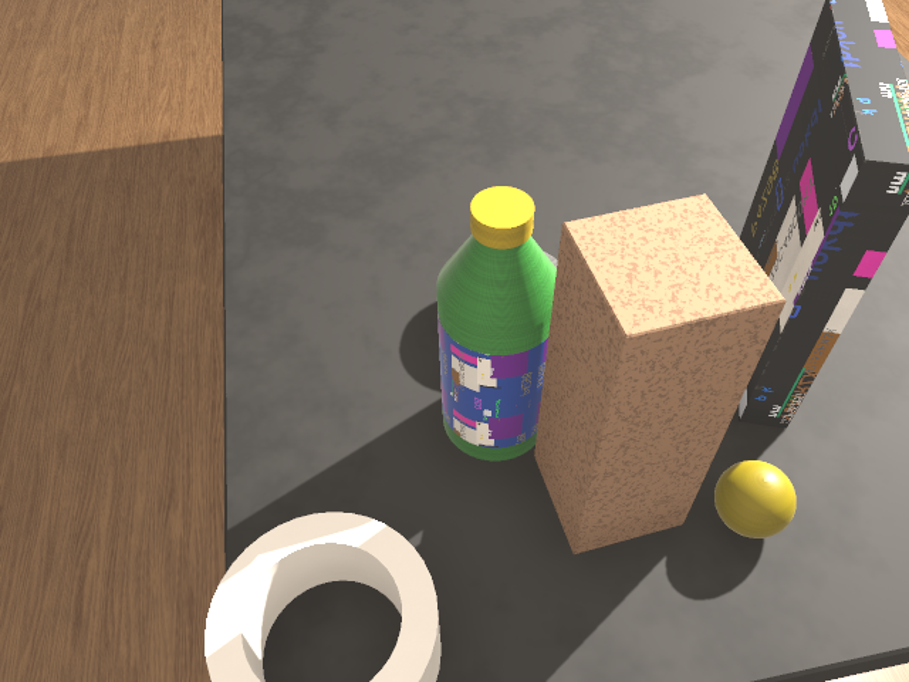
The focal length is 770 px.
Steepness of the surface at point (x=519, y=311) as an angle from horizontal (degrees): 60
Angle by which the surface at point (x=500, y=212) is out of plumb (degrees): 90
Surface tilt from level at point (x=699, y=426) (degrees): 90
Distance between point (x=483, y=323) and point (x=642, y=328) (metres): 0.107
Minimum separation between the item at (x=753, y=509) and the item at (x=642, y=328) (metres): 0.016
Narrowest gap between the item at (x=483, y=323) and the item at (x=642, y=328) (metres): 0.005
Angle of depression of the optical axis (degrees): 50
